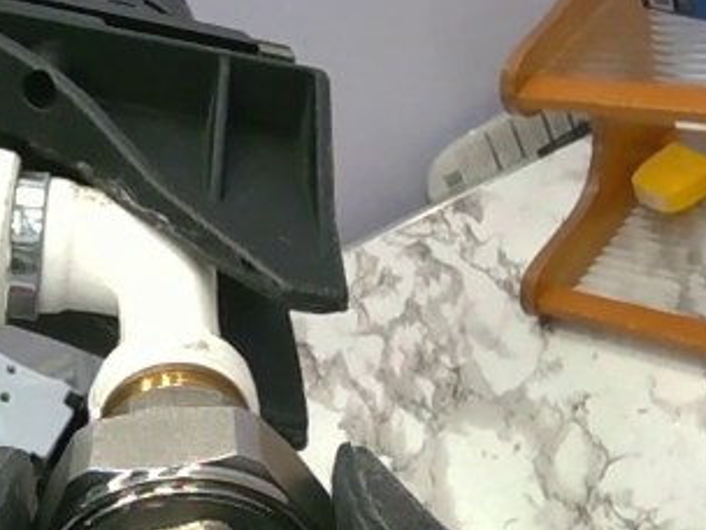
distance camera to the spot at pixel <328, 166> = 0.221 m.
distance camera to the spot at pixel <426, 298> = 0.754 m.
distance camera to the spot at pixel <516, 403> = 0.648 m.
